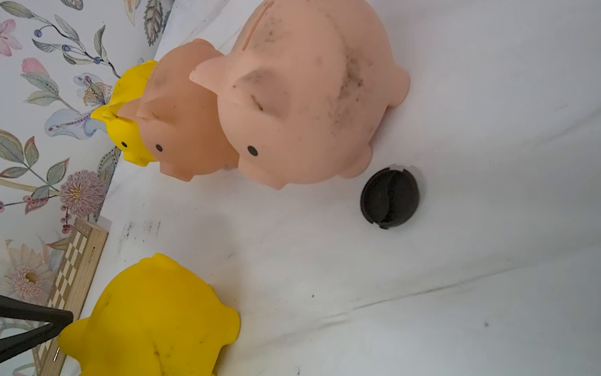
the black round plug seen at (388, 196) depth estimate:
22.0 centimetres
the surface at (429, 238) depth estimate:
20.2 centimetres
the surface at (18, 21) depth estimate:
56.6 centimetres
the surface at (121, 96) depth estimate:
38.3 centimetres
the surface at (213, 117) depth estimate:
28.9 centimetres
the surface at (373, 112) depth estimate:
21.4 centimetres
